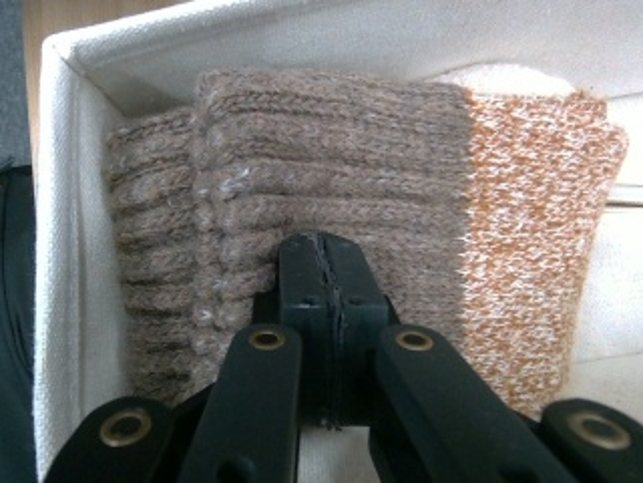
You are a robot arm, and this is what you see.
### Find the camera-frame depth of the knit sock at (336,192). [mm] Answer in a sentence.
That's 111mm.

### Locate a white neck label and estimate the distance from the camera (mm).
The camera can't see the white neck label from here.

